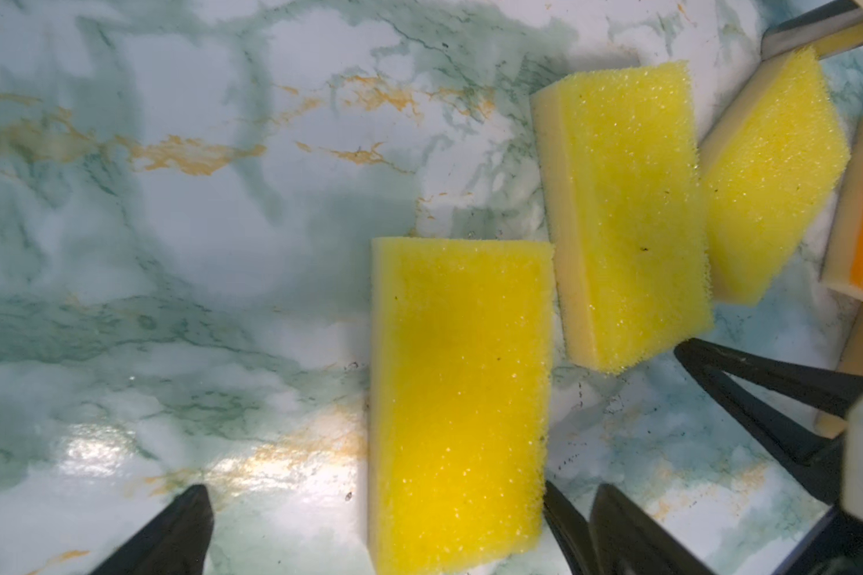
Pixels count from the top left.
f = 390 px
(1) what is distance of the bright-yellow foam sponge located at (462,310) to the camera
No need to be exact.
Solution: 14 cm.
(2) Give me a length estimate for the bright-yellow foam sponge located at (462,310). No need to be exact.
Solution: 11 cm.
(3) What gripper opening do I need for the yellow sponge located at (613,121)? No need to be exact.
Solution: 7 cm.
(4) How far does the camera sit from the yellow sponge located at (613,121)? No need to be exact.
Solution: 16 cm.
